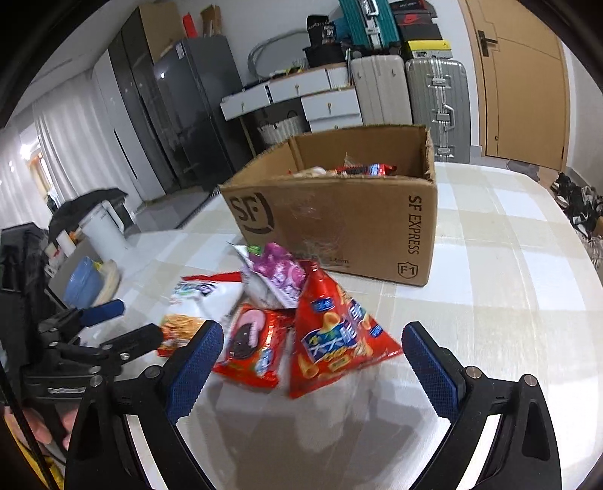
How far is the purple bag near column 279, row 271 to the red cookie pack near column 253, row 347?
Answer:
It's about 69 mm.
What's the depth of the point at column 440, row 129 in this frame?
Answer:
The camera is 1128 mm from the point at column 440, row 129.
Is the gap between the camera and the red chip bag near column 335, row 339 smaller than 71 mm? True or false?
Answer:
False
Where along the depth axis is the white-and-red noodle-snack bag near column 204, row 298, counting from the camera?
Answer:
207 mm or so.
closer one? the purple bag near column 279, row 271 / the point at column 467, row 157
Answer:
The purple bag near column 279, row 271, by the look of it.
